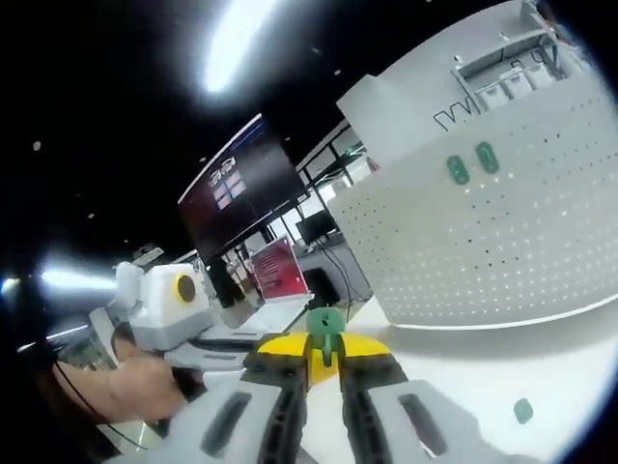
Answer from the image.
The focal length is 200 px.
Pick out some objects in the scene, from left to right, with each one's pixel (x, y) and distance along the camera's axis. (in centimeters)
- large black monitor: [251, 177], 65.3 cm
- laptop: [286, 294], 80.6 cm
- small black monitor: [318, 225], 304.7 cm

